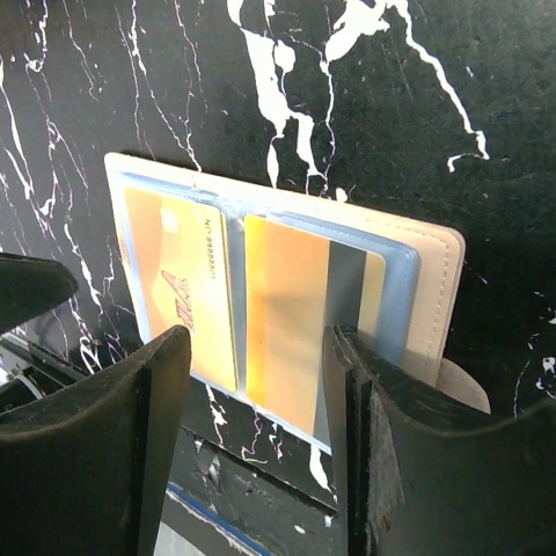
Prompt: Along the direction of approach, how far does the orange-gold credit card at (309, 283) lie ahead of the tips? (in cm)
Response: 1.3

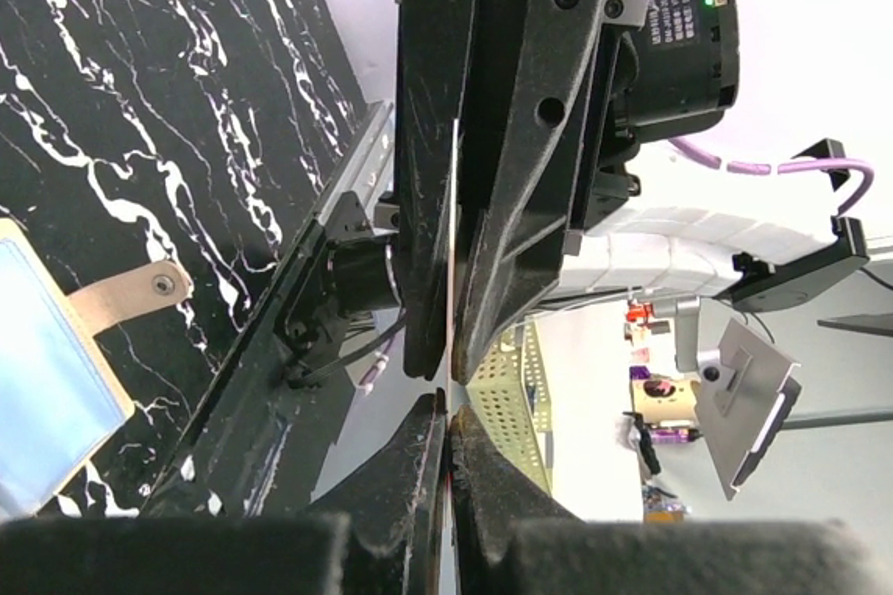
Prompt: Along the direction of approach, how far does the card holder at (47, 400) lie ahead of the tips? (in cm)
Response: 5.8

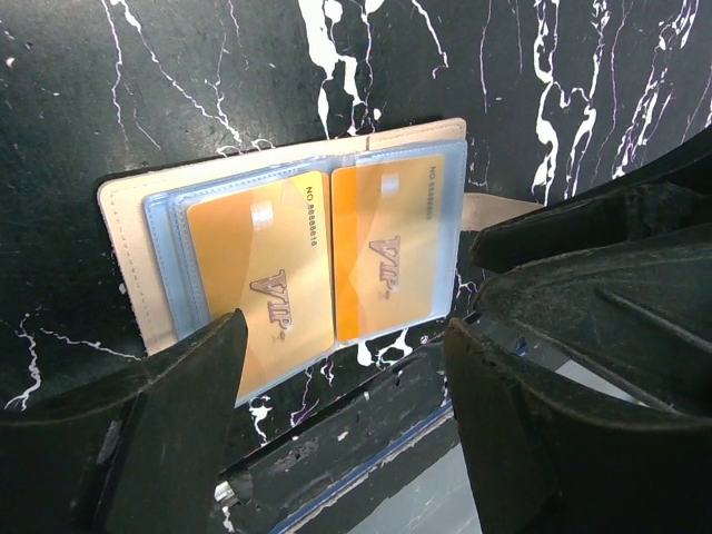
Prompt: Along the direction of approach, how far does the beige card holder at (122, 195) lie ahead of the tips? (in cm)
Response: 2.2

